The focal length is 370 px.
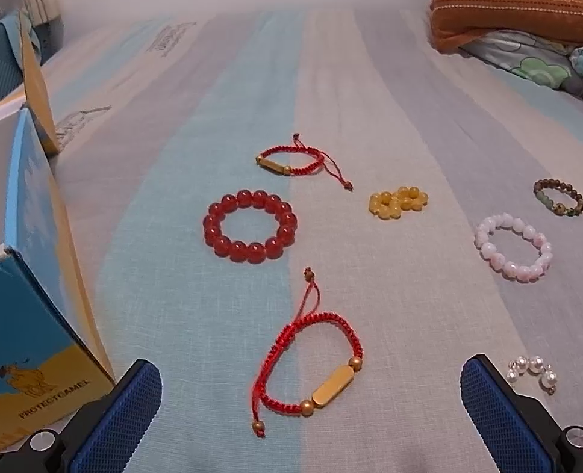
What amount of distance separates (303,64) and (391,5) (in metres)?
0.661

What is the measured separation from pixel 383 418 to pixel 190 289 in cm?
15.2

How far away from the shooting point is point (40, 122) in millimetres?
322

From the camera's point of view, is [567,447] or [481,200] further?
[481,200]

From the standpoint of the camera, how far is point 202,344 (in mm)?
217

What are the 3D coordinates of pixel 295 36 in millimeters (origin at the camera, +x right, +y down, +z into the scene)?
(4, -509, 842)

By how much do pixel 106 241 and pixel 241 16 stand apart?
100.0 cm

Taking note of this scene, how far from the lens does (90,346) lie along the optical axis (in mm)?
174

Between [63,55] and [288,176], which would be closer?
[288,176]

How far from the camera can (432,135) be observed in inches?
16.37

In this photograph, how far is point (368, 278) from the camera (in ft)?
0.818

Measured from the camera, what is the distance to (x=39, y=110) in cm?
32.9

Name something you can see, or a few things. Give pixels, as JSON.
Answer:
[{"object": "red cord bracelet", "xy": [306, 360]}]

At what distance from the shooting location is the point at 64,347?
15.4 cm

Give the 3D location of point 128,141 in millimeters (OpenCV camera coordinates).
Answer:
(-214, -127, 443)

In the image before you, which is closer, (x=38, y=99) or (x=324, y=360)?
(x=324, y=360)

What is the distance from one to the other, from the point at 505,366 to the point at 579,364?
61 millimetres

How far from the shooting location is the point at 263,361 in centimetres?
20.6
